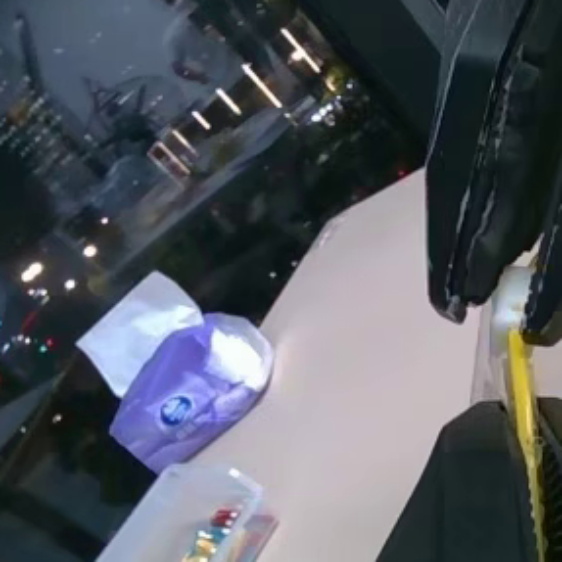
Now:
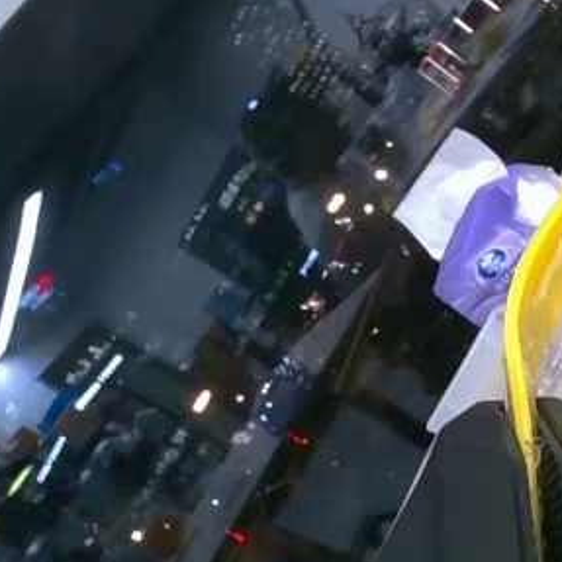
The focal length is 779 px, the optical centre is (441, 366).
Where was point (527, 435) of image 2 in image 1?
on the gripper
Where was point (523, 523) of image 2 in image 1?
on the gripper
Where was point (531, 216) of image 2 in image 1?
[224, 368]
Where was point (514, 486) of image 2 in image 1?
on the gripper
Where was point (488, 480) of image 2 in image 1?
on the gripper
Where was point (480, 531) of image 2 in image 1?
on the gripper
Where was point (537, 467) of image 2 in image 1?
on the gripper
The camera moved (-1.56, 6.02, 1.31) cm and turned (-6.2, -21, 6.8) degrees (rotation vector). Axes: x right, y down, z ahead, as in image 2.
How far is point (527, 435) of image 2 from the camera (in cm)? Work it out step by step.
Match in image 1: it moves with the camera, so can't triangulate
Depth by eye ≈ 8.5 cm
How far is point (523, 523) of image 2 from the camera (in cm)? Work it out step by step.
Match in image 1: it moves with the camera, so can't triangulate
Depth by eye ≈ 7.1 cm
